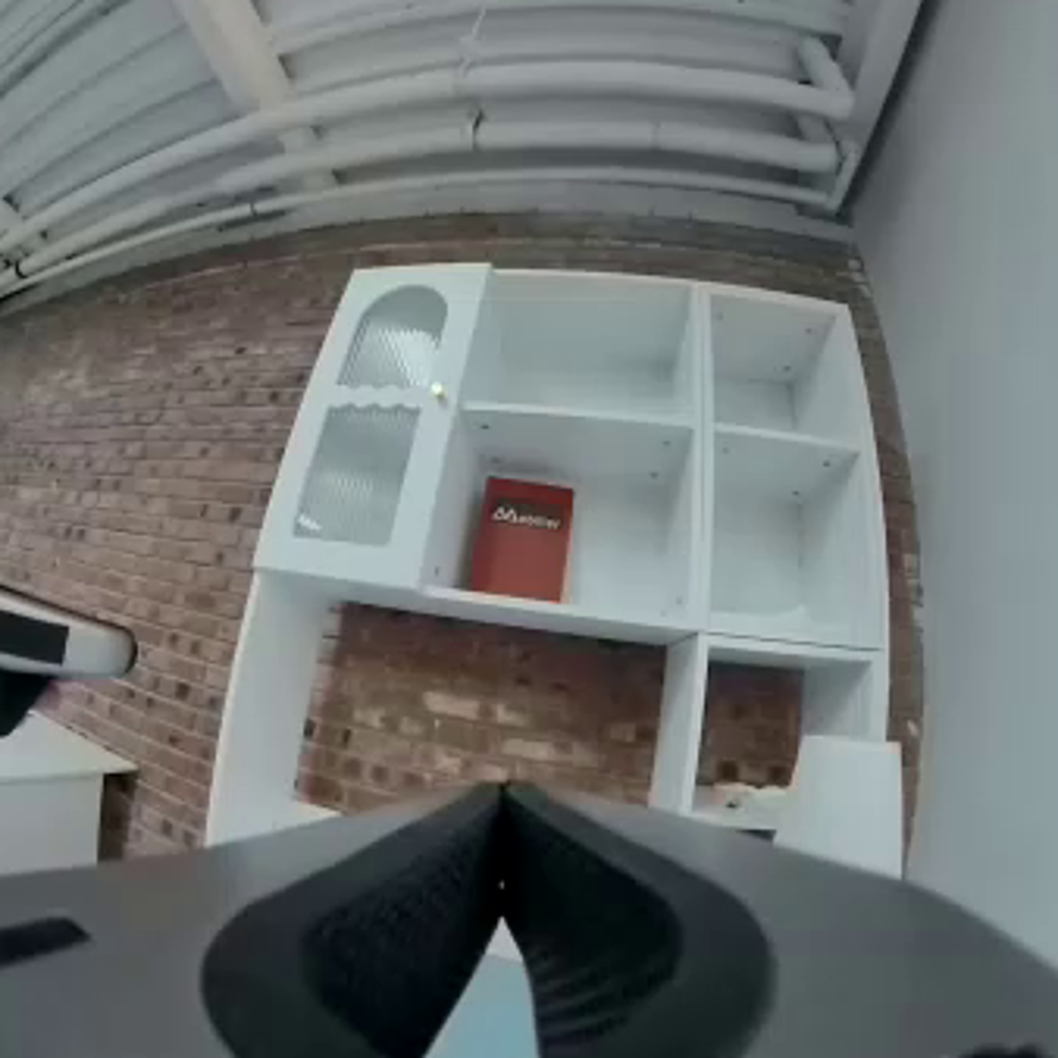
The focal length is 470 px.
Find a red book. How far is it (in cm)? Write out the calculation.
Location: (530, 518)
Endpoints: (478, 532), (568, 545)
Size in the image = √((568 - 478)² + (545 - 532)²) = 91 px
Physical size ≈ 16.9 cm
Depth = focal length × physical size / size in the image = 470 × 16.9 / 91 = 87.3 cm
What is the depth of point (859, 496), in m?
0.671
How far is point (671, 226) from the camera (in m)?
1.267
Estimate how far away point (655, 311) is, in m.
0.875
